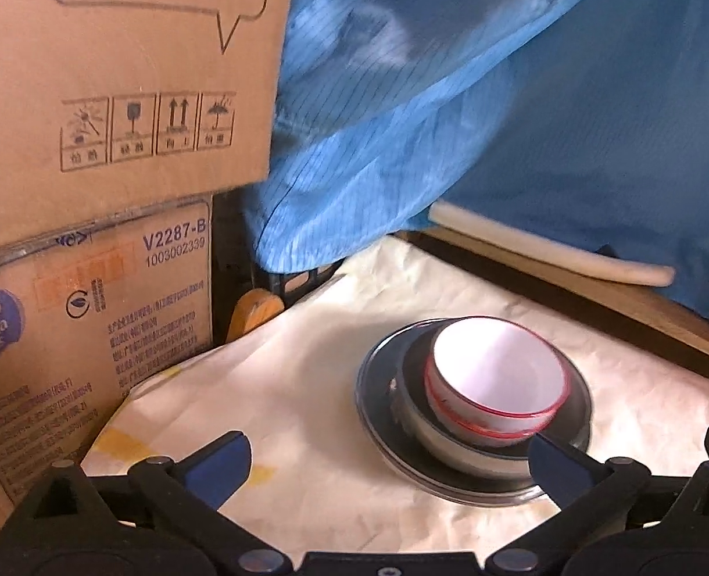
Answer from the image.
Input: Is the point at (58,391) further away from the camera than the point at (329,240)?
Output: no
Input: Is the point at (336,446) further away from the camera than the point at (534,325)?
Output: no
Input: Is the point at (382,93) further away from the camera than the point at (607,447)?
Output: no
Input: Say the depth of the point at (482,489). Give it in centimetres. Roughly is fine. Tell me briefly.
Output: 22 cm or so.
